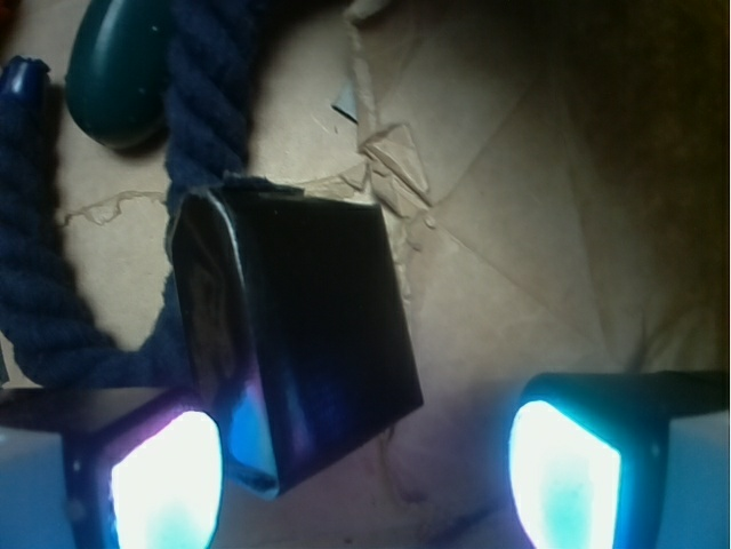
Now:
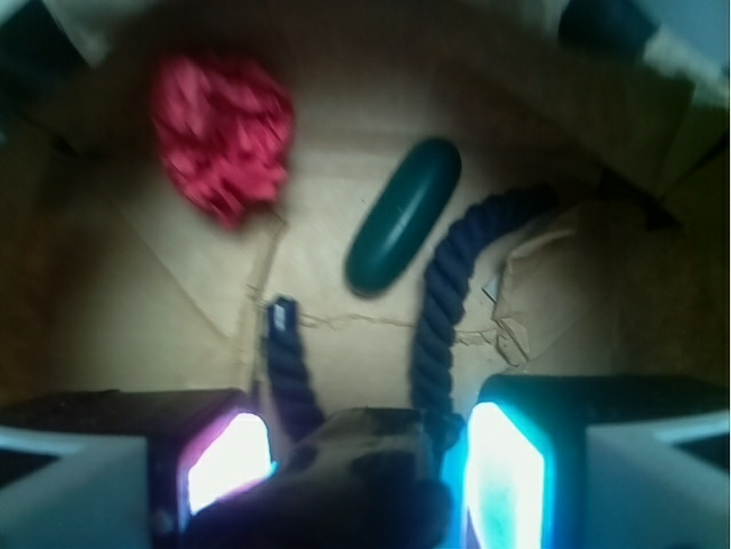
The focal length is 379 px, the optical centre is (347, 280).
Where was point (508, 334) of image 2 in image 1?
[387, 167]
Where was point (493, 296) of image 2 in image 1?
[352, 113]
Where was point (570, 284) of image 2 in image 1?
[476, 68]
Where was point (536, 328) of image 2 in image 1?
[433, 151]
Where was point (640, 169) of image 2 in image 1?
out of view
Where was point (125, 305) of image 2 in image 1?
out of view
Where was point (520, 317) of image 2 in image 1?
[400, 133]
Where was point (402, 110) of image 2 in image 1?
out of view
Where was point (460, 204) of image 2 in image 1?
out of view
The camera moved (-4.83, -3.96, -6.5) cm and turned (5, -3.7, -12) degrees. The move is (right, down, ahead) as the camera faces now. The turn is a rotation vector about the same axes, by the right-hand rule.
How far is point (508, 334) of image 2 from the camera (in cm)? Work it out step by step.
Match in image 1: (387, 167)
Lens distortion: small
With the camera's turn undone = (387, 167) rotated by (-5, 3.7, 12) degrees = (430, 214)
Shift in y = 214 - 334 = -120 px
Pixels from centre = 214 - 280 = -66 px
Depth = (focal length * move down - pixels from centre * move ahead) / shift = (379 * (-3.96) - (-66) * (-6.5)) / (-120) = (-1500.84 - 429) / (-120) = -1929.84 / (-120) = 16.1 cm
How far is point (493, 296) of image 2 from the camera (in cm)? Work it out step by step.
Match in image 1: (352, 113)
Lens distortion: small
With the camera's turn undone = (352, 113) rotated by (-5, 3.7, 12) degrees = (406, 157)
Shift in y = 157 - 296 = -139 px
Pixels from centre = 157 - 280 = -123 px
Depth = (focal length * move down - pixels from centre * move ahead) / shift = (379 * (-3.96) - (-123) * (-6.5)) / (-139) = (-1500.84 - 799.5) / (-139) = -2300.34 / (-139) = 16.5 cm
